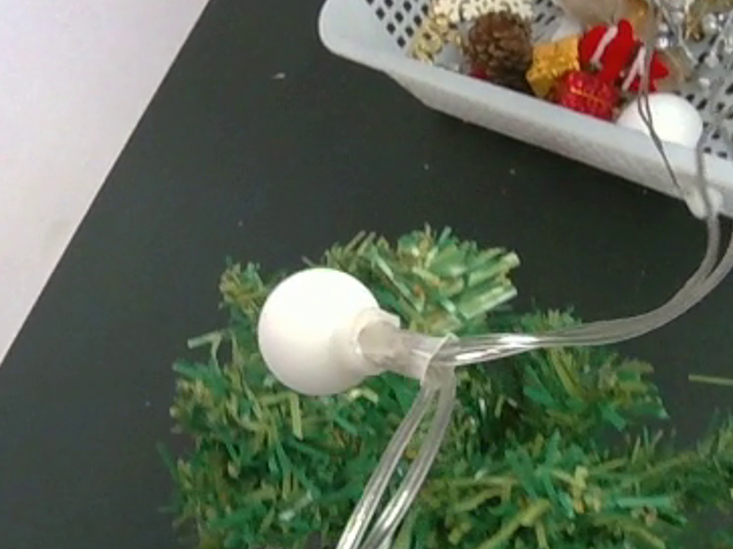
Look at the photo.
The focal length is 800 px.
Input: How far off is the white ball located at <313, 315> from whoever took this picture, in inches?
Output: 3.9 inches.
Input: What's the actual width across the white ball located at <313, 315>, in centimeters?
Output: 1.3 centimeters.
